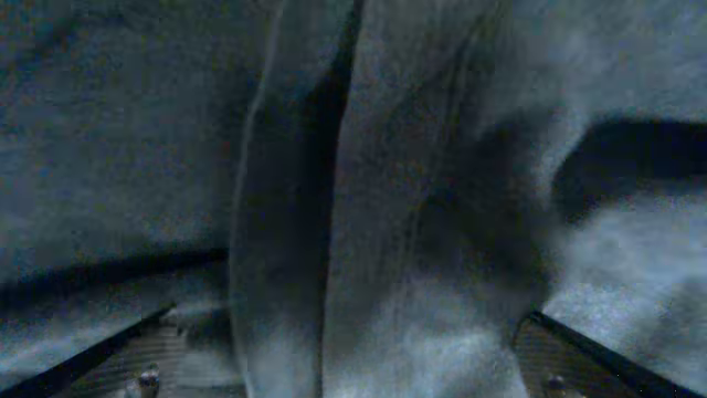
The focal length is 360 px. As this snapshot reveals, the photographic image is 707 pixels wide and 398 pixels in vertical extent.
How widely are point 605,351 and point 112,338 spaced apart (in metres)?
0.10

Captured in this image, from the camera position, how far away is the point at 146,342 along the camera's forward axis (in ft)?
0.26

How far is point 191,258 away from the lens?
0.330 feet

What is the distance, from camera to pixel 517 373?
10.6cm

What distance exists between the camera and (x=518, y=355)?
96 mm

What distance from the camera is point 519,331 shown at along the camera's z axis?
3.72 inches

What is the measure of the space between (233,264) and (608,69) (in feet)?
0.34

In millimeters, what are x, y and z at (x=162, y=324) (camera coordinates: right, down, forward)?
(-44, 30, 84)

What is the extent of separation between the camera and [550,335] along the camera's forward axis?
8.0cm

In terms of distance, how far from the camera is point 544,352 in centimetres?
8.3

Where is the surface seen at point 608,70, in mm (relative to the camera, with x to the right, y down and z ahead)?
(59, -29, 82)

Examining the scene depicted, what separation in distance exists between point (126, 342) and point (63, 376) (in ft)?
0.04

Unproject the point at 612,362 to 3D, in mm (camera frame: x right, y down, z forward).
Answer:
(48, 30, 65)

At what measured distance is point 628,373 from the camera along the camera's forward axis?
0.06 m

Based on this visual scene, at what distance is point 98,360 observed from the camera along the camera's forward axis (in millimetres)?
64

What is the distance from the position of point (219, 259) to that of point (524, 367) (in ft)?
0.28
